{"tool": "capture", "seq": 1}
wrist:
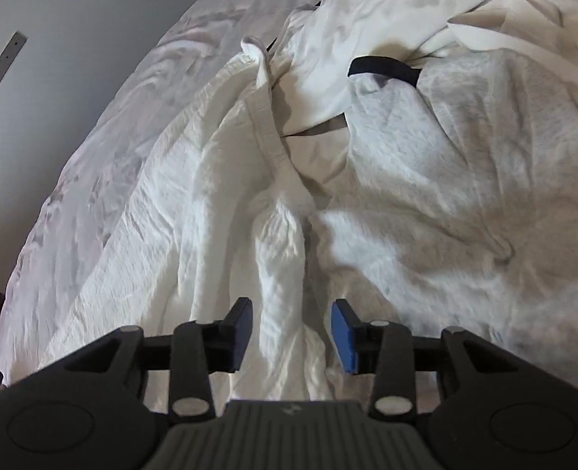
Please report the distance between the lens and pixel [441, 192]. Roughly 16.3 cm from the viewpoint.
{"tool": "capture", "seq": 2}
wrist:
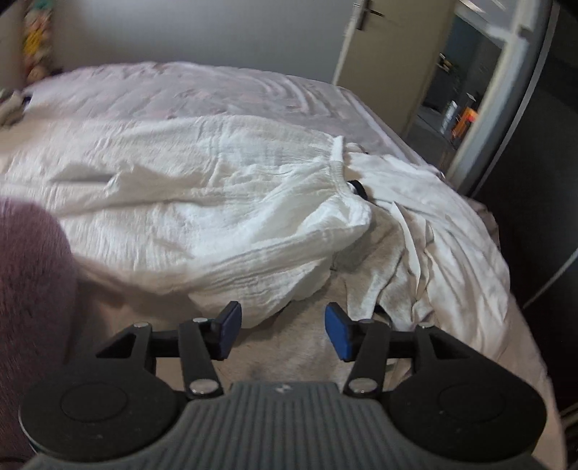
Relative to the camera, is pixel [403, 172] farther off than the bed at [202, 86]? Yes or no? No
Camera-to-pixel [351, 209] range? I'd estimate 29.9 cm.
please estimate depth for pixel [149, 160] It's roughly 41.7 cm from the lens.
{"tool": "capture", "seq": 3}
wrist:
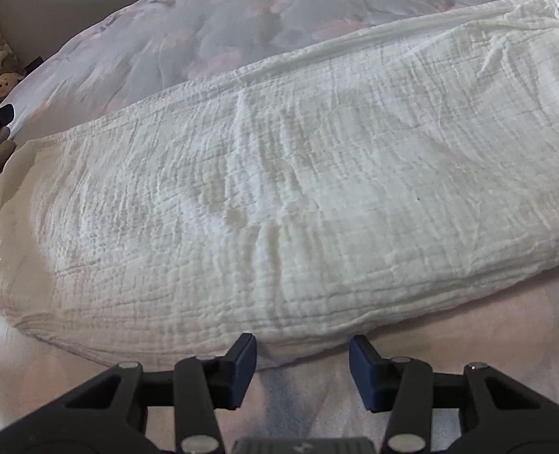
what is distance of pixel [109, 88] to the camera Its depth is about 43.8 cm.
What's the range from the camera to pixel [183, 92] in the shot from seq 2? Its depth is about 68.3 cm.
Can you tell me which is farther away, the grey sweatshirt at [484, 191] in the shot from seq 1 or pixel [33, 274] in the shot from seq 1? The more distant is pixel [33, 274] in the shot from seq 1.
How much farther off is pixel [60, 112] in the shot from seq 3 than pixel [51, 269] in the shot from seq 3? 20.0 cm more distance.
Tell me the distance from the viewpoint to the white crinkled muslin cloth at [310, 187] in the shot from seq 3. Roughly 22.1 cm.
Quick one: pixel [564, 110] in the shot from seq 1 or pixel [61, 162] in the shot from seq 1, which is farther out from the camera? Pixel [61, 162] in the shot from seq 1 is farther.
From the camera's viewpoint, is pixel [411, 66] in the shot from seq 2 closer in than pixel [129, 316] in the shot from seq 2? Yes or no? No
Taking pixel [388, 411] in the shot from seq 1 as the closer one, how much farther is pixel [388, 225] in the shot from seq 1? Pixel [388, 225] in the shot from seq 1 is 12.8 cm farther back.
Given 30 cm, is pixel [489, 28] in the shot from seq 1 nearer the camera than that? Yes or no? Yes
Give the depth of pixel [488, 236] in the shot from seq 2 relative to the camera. The depth is 29.5 cm.
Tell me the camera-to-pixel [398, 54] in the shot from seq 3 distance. It's about 25.8 cm away.
